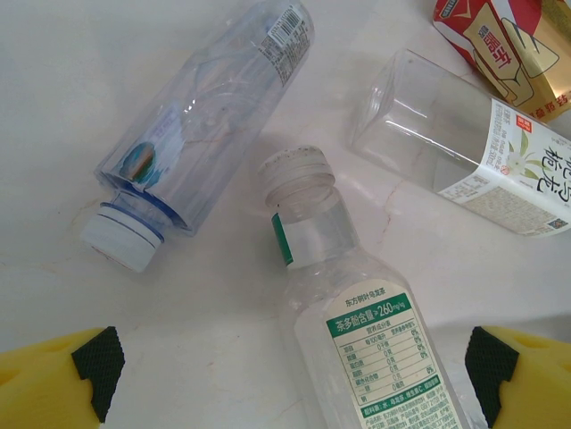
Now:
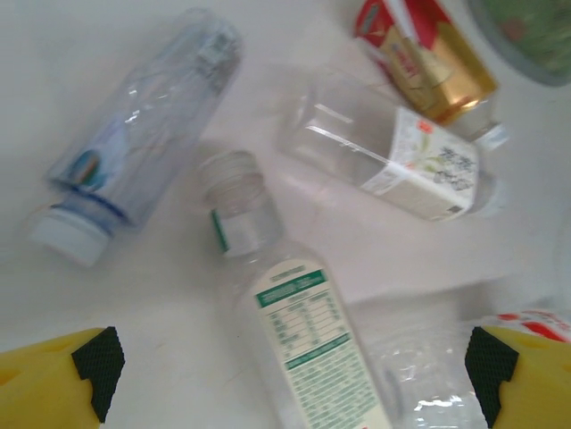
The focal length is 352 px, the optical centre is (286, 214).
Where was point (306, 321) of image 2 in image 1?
[387, 357]
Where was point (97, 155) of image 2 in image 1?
[151, 148]
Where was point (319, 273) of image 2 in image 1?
[402, 297]
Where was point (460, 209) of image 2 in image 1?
[565, 224]
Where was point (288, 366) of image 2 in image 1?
[365, 413]
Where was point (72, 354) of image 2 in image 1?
on the gripper
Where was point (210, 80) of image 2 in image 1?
[276, 66]
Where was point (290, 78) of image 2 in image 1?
[360, 67]
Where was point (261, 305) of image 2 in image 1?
[334, 333]
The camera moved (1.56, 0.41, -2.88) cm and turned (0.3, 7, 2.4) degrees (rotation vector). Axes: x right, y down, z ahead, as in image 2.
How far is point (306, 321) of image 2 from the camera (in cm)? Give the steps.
Match in image 1: (387, 357)
Lens distortion: small
Corrected for the turn = (387, 357) rotated by (-0.3, -7, -2.4) degrees = (348, 352)
Parallax in x = 348 - 306 = 42 px
Pixels from centre = 348 - 286 = 62 px
Depth = (focal length * move right - pixels from centre * move ahead) / parallax = (352 * 1.56 - 62 * (-2.88)) / 42 = (549.12 - (-178.56)) / 42 = 727.68 / 42 = 17.3 cm
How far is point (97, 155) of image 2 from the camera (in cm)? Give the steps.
Match in image 1: (151, 148)
Lens distortion: small
Corrected for the turn = (151, 148) rotated by (-0.3, -7, -2.4) degrees = (96, 153)
Parallax in y = 153 - 155 = -2 px, too small to triangulate
Estimated depth: about 18.1 cm
